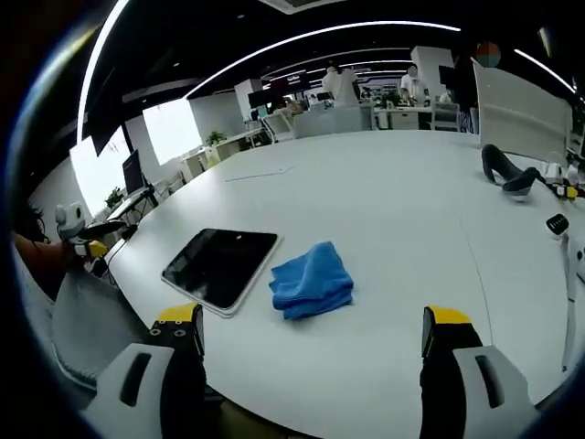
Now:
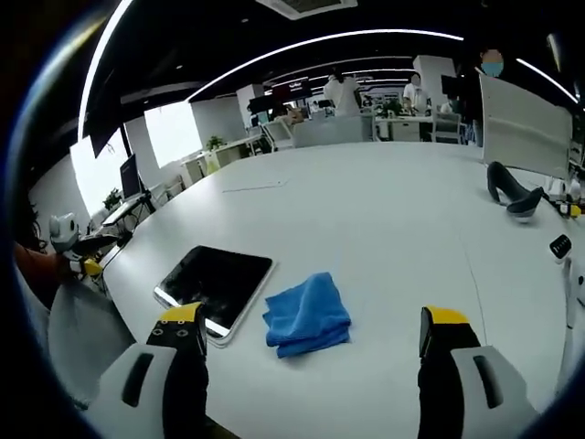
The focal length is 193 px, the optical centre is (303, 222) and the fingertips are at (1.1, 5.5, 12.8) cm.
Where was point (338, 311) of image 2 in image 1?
[340, 275]
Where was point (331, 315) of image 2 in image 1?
[334, 278]
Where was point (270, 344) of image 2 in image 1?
[276, 306]
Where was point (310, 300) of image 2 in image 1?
[314, 266]
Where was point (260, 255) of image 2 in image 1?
[266, 232]
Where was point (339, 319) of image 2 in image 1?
[342, 282]
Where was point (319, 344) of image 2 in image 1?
[323, 306]
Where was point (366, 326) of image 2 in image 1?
[370, 294]
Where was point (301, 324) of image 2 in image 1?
[306, 285]
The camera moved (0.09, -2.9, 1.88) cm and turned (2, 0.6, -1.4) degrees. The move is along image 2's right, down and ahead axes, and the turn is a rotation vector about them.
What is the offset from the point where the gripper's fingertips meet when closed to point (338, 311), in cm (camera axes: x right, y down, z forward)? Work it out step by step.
Match in image 1: (340, 275)
Lens distortion: too large to triangulate
Estimated depth ≈ 19.8 cm
Right of the camera ≈ 3.9 cm
Down from the camera ≈ 10.1 cm
Offset = (right, down, depth) - fingertips = (3.9, 10.1, 19.8) - (1.1, 5.5, 12.8) = (2.8, 4.6, 7.0) cm
Between the fingers? no
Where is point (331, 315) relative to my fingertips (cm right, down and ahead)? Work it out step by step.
Match in image 1: (334, 278)
Lens distortion: too large to triangulate
Estimated depth ≈ 19.7 cm
Right of the camera ≈ 3.2 cm
Down from the camera ≈ 10.5 cm
Offset = (right, down, depth) - fingertips = (3.2, 10.5, 19.7) - (1.1, 5.5, 12.8) = (2.1, 5.0, 6.9) cm
Between the fingers? no
